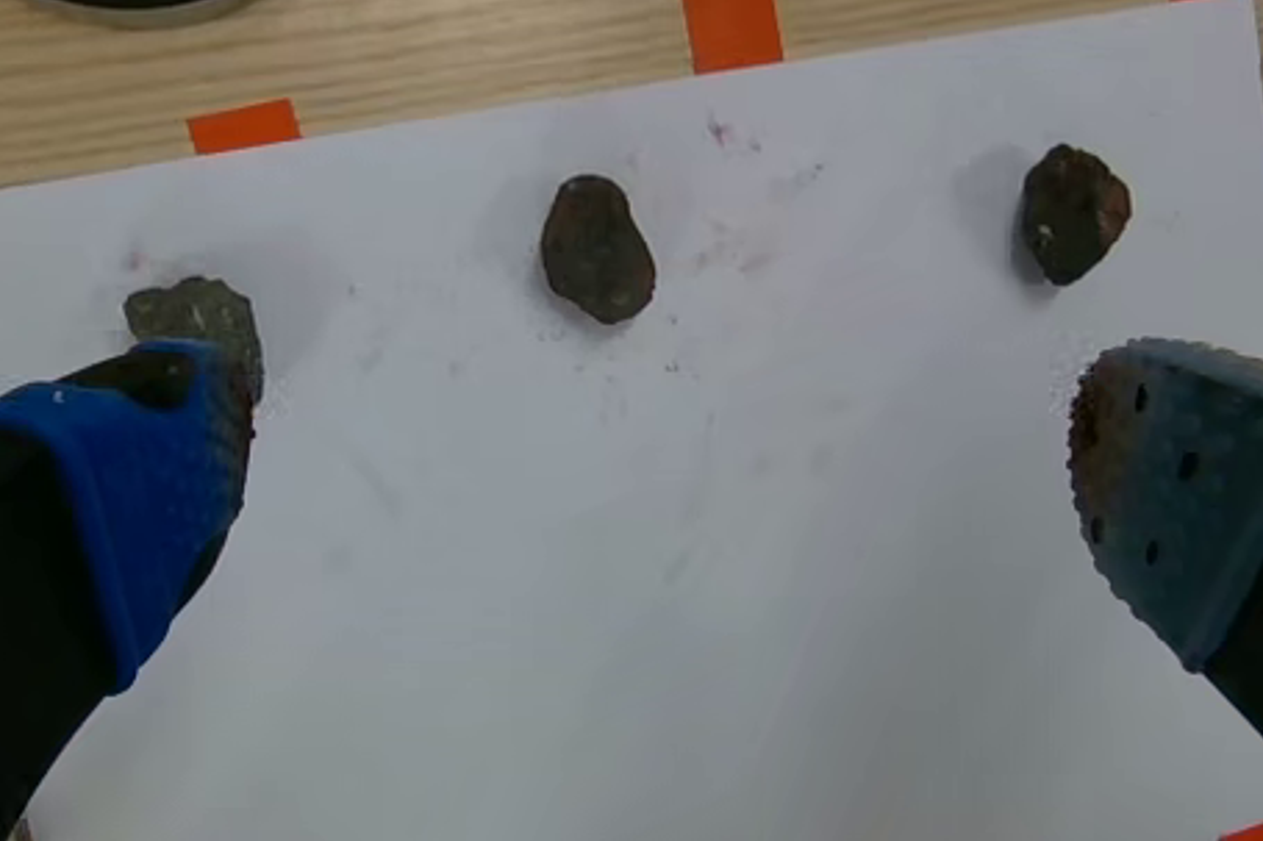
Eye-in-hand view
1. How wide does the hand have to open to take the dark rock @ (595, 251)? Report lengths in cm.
2.0
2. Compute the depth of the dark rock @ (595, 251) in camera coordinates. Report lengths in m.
0.209
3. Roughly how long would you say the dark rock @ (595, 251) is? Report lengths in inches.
1.1
